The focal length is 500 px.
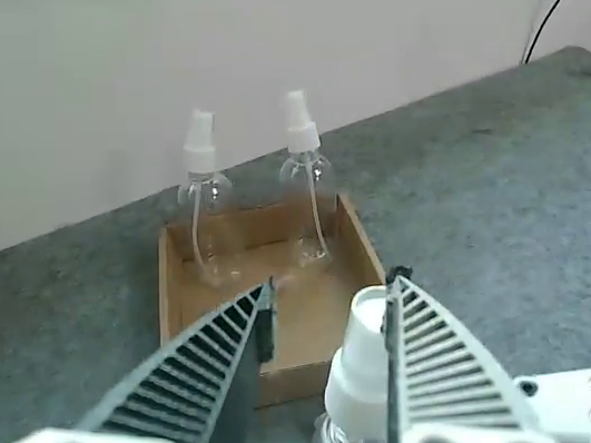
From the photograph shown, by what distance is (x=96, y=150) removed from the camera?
45.0 centimetres

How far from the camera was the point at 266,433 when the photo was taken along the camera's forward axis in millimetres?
308

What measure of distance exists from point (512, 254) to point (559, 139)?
187 millimetres

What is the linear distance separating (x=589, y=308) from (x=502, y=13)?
38.6 centimetres

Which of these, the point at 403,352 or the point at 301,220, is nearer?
the point at 403,352

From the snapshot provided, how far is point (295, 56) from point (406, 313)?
42.5 centimetres

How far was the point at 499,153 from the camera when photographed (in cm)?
51.3

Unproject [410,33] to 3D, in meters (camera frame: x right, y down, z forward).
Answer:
(0.124, -0.203, 0.548)

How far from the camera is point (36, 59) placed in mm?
386

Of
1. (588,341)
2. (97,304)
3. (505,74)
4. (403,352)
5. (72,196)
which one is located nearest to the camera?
(403,352)

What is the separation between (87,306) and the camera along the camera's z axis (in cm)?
39.5

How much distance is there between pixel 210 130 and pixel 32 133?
18.6cm

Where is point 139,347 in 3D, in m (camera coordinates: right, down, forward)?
(-0.112, 0.091, 0.362)

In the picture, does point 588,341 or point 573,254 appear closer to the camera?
point 588,341

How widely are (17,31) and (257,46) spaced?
0.199 m

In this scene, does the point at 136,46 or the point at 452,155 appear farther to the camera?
the point at 452,155

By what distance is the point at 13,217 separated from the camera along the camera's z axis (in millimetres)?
445

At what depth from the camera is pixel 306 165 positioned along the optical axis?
352 mm

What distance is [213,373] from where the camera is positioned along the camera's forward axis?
0.101 meters

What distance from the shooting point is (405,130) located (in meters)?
0.557

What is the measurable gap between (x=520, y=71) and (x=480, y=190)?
26.1 cm

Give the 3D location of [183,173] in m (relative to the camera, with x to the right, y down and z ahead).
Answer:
(-0.113, -0.049, 0.504)

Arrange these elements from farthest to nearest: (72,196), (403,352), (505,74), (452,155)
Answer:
(505,74)
(452,155)
(72,196)
(403,352)
